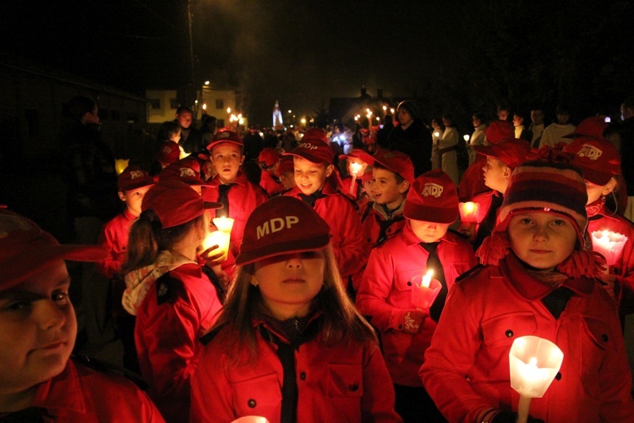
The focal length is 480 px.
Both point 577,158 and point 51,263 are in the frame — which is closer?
point 51,263

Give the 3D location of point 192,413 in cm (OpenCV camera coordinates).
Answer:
(-56, 90, 212)

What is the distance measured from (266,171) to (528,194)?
6633mm

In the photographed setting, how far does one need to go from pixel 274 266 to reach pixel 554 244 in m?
1.31

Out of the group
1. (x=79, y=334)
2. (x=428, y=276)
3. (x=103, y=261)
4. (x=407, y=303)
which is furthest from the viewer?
(x=79, y=334)

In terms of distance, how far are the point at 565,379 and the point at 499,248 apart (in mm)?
644

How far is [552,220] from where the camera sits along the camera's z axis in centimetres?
227

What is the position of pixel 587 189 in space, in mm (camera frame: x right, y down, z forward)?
(2017, -167, 3543)

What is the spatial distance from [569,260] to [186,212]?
2.16m

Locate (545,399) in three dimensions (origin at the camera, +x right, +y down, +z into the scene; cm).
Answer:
(101, 83, 211)

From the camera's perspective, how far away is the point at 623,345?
230 centimetres

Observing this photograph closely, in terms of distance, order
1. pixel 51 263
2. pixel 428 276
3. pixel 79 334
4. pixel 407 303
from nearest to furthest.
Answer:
pixel 51 263, pixel 428 276, pixel 407 303, pixel 79 334

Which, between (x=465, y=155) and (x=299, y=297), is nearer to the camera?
(x=299, y=297)

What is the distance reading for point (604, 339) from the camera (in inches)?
85.3

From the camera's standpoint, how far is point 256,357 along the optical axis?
2.08 metres

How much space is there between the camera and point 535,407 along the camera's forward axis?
2.14m

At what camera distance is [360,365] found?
2.18 metres

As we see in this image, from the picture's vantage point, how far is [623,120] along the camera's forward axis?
6594mm

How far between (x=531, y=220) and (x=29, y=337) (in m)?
2.12

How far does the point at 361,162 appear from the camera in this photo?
7074mm

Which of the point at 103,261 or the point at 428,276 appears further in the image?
the point at 103,261

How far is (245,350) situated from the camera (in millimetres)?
2084

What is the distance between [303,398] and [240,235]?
3.17m
